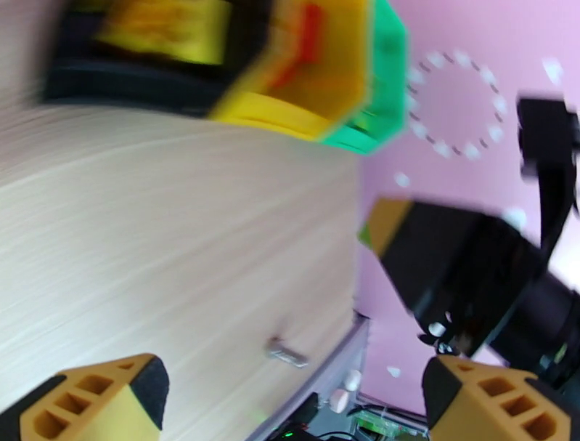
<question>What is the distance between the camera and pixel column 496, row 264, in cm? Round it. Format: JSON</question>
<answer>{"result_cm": 10}</answer>
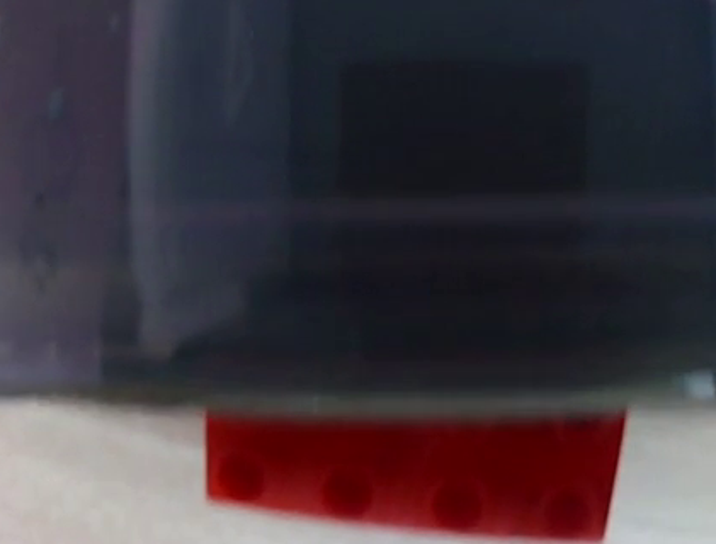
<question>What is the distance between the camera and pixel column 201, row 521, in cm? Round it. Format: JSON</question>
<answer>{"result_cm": 13}</answer>
